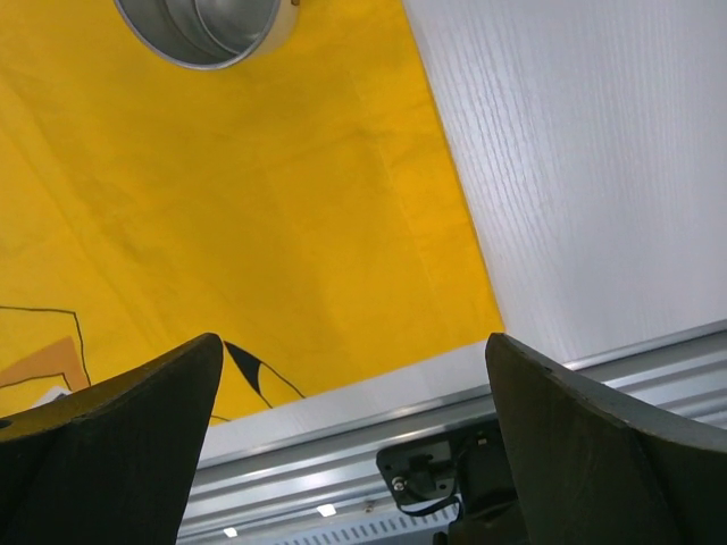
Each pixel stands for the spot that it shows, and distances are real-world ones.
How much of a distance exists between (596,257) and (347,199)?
0.189 meters

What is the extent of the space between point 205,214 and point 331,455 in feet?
0.831

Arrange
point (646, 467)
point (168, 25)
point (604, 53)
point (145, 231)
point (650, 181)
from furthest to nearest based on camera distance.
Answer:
1. point (145, 231)
2. point (650, 181)
3. point (604, 53)
4. point (168, 25)
5. point (646, 467)

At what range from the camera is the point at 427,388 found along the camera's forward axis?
385 mm

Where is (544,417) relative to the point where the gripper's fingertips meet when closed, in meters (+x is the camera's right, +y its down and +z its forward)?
(0.046, 0.013, -0.047)

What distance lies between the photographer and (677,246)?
1.055 feet

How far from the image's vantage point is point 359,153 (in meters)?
0.300

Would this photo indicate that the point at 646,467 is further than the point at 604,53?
No

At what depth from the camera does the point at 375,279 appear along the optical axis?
34.0cm

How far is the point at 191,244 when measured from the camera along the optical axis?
33.3 cm

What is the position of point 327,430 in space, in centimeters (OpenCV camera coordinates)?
(-3.3, 14.3, 41.2)

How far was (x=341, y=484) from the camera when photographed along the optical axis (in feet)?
1.439

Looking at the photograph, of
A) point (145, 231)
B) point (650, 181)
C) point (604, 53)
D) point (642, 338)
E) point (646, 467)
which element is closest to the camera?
point (646, 467)

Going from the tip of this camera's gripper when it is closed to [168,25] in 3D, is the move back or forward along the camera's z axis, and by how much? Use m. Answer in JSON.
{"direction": "forward", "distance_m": 0.080}

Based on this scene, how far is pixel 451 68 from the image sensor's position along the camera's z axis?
277mm

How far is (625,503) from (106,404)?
0.094 meters

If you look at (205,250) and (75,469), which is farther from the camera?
(205,250)

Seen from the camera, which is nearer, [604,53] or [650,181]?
[604,53]

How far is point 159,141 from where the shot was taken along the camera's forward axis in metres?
0.302

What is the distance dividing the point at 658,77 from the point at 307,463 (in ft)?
1.370

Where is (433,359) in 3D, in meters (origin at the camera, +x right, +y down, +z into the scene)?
(0.058, 0.069, 0.372)

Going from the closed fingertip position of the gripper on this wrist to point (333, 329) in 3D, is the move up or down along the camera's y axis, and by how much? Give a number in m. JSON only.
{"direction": "down", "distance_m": 0.023}

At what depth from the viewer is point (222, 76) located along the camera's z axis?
28.3 cm

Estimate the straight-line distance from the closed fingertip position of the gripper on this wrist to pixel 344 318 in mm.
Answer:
207

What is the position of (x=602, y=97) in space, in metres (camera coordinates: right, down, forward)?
(0.152, -0.114, 0.281)

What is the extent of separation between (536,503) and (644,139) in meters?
0.275

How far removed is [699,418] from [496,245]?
0.830 feet
